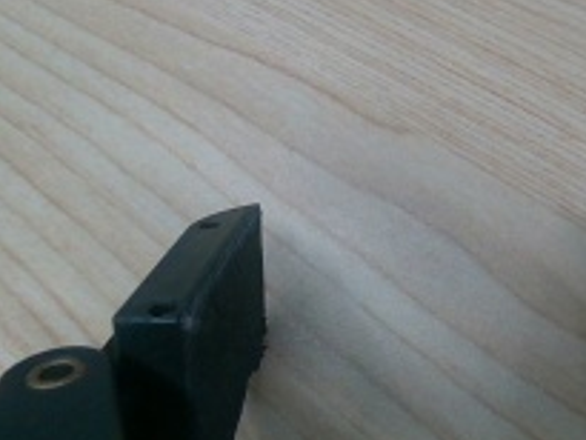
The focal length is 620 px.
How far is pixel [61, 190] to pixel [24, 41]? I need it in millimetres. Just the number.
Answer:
45
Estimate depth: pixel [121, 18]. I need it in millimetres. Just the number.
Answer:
152
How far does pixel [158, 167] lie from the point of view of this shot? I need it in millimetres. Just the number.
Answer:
129
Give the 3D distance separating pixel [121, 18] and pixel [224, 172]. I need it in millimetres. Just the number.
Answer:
53
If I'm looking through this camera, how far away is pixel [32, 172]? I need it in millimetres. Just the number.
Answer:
131
